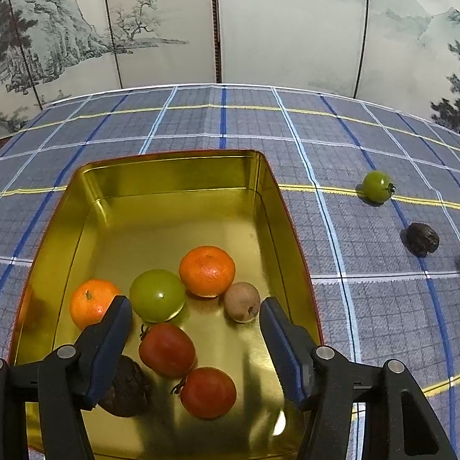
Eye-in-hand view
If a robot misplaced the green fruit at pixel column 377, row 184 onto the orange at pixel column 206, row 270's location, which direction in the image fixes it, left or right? right
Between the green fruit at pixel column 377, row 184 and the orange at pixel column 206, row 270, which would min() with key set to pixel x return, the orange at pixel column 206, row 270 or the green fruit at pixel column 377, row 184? the orange
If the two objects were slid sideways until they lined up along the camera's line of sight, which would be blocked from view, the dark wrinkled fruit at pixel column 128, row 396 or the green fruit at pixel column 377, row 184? the green fruit
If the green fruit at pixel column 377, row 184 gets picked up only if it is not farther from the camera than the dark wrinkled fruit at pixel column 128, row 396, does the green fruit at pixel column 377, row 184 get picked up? no
